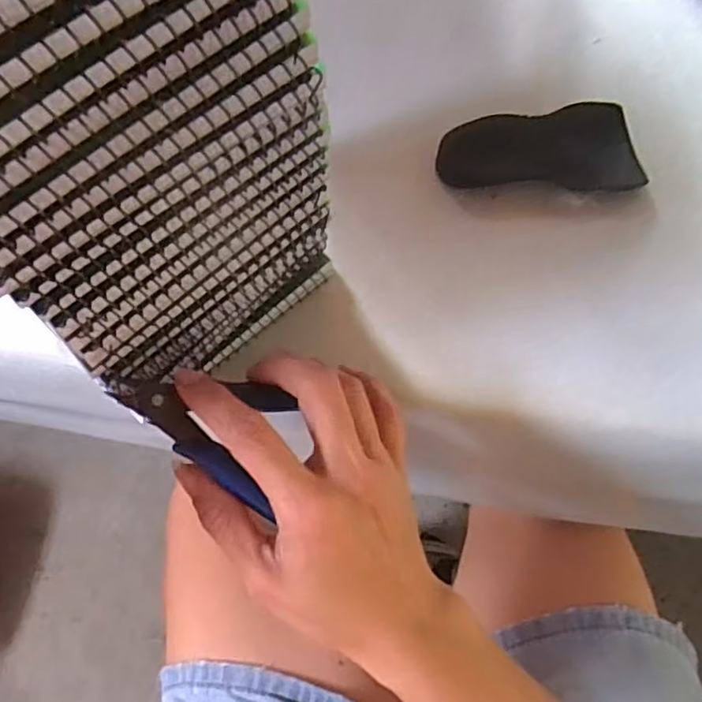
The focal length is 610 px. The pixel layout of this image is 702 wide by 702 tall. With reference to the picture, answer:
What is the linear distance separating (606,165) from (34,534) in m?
1.08

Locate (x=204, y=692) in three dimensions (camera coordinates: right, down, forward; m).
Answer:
(-0.097, 0.227, 0.409)

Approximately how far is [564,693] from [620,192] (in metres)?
0.31

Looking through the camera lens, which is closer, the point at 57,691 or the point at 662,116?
the point at 662,116

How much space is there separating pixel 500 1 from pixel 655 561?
90.4 cm

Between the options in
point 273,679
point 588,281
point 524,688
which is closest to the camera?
point 524,688

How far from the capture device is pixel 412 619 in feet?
0.81

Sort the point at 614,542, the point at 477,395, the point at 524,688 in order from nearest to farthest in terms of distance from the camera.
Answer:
the point at 524,688 → the point at 477,395 → the point at 614,542

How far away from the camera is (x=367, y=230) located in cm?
35.1

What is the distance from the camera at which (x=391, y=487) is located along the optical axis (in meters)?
0.26

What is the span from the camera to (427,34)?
1.393 feet

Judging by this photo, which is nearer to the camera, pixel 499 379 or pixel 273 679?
pixel 499 379

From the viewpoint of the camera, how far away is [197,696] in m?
0.41

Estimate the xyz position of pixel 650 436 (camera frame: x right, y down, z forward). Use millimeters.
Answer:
(151, 43, 310)

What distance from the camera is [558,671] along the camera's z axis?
390mm

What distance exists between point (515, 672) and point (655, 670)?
19.9 cm

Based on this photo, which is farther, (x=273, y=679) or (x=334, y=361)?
(x=273, y=679)

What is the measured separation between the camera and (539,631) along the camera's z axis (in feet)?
1.36

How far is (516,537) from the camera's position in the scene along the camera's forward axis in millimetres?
470

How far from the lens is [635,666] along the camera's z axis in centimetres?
39.0

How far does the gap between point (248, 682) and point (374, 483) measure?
23.8cm

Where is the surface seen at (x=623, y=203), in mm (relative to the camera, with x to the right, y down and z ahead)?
(158, -85, 356)

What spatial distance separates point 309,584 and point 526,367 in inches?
6.44
